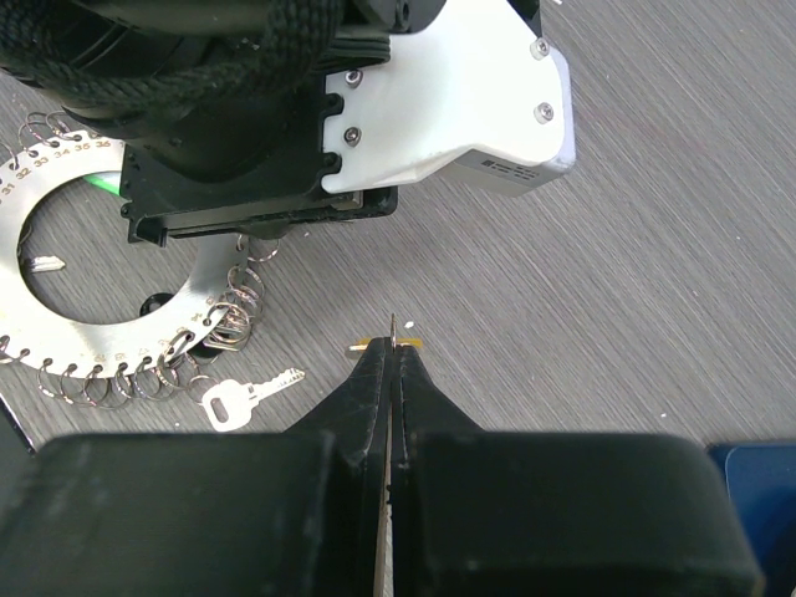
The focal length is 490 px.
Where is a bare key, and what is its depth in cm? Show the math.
Location: (233, 397)
Endpoints: (208, 416), (299, 371)
Apparent size = sqrt((299 - 208)^2 + (416 - 371)^2) = 102 px
True size ≈ 5.1 cm
Depth = focal length * true size / apparent size = 490 * 5.1 / 102 = 24.5 cm
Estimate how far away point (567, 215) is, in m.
0.328
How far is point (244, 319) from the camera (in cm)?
26.4
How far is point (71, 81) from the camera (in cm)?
10.3
